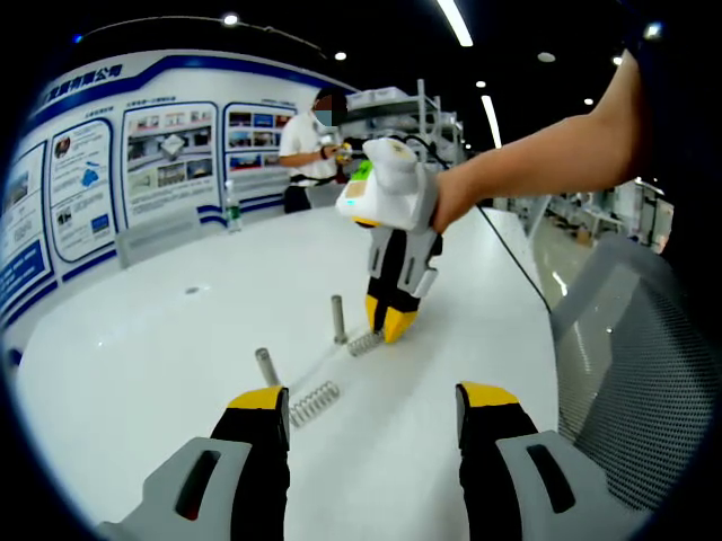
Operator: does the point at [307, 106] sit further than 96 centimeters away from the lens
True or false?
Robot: true
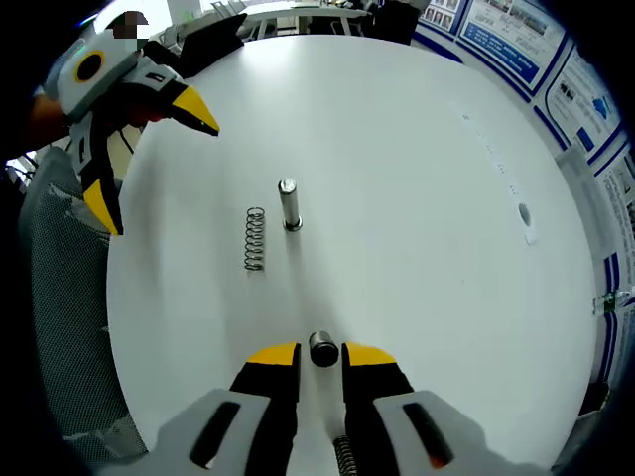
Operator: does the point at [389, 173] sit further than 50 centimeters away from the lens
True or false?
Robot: false
